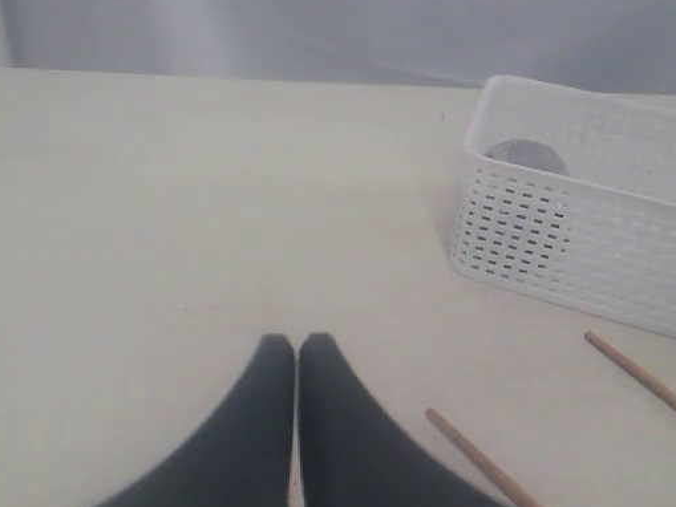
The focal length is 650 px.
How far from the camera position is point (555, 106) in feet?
1.46

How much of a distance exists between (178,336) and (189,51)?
0.46 metres

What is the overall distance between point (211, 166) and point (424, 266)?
168 mm

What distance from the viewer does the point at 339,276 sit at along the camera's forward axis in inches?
14.90

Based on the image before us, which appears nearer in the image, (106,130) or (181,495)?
(181,495)

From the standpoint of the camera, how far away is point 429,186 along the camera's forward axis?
0.47 meters

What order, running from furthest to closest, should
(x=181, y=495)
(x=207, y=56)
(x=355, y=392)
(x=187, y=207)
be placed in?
(x=207, y=56) > (x=187, y=207) > (x=355, y=392) > (x=181, y=495)

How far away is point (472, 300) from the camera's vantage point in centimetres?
37.7

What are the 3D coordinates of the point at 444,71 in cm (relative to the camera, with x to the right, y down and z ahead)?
(12.7, -21.9, 78.4)

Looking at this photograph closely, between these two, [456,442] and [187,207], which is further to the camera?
[187,207]

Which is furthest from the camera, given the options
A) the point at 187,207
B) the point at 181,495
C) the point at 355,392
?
the point at 187,207

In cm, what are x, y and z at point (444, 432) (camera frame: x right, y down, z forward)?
(4.7, 8.0, 30.3)

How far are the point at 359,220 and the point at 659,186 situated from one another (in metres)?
0.21

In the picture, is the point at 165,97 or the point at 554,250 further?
the point at 165,97

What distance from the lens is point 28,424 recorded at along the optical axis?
276mm

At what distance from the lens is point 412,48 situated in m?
0.76

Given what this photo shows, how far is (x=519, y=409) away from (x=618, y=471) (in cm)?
4.6

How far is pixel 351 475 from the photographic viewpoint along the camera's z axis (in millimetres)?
71

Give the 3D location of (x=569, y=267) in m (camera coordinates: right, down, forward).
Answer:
(0.124, 0.007, 0.363)

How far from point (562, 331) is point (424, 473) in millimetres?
316

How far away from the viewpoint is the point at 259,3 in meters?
0.69

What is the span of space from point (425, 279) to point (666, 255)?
0.12 meters

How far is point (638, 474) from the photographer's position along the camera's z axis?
300 millimetres
